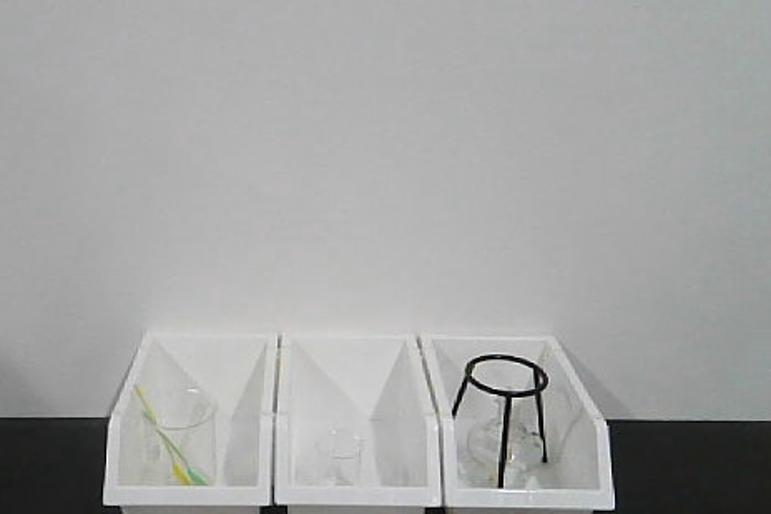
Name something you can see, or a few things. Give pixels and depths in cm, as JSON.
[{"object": "small clear glass beaker", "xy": [341, 431], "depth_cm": 96.1}, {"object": "large clear glass beaker", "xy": [175, 425], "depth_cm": 95.3}]
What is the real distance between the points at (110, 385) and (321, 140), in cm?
37.7
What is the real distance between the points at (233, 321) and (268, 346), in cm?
5.0
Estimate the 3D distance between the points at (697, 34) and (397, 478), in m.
0.54
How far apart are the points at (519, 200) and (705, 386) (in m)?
0.33
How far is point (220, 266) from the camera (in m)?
0.91
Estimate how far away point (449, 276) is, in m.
0.91
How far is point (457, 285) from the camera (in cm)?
90.9
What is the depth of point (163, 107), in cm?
83.4
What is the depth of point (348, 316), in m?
0.93
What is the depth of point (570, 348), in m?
0.94
